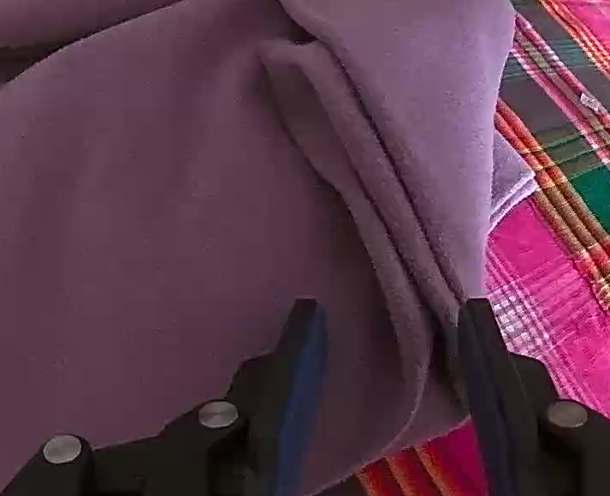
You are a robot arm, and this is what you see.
> Checking: how far is the spot at [377, 249] from my camera right now? Reply in plain English.
Close to 12.6 cm.
> Checking: how far is the spot at [8, 468] from my camera right now? Reply in plain English.
Close to 10.7 cm.
> Checking: how far is the spot at [466, 361] from my camera right now? Reply in plain English.
Close to 10.0 cm.
> Checking: how far is the spot at [589, 381] from my camera right now? Reply in plain English.
Close to 17.6 cm.
> Checking: how far is the spot at [42, 200] from my camera right now? Reply in plain English.
Close to 12.7 cm.
> Checking: how far is the spot at [164, 147] from my camera right now? Reply in plain English.
Close to 13.7 cm.
